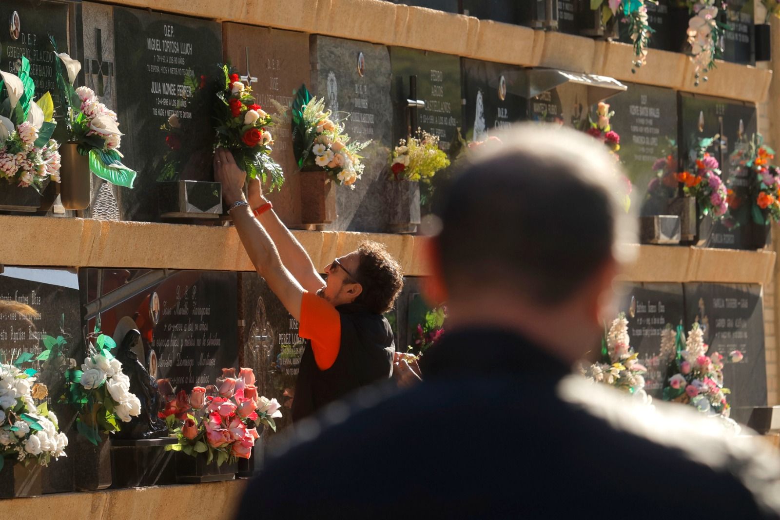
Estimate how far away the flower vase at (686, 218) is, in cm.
2018.7
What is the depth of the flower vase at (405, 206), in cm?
1571.1
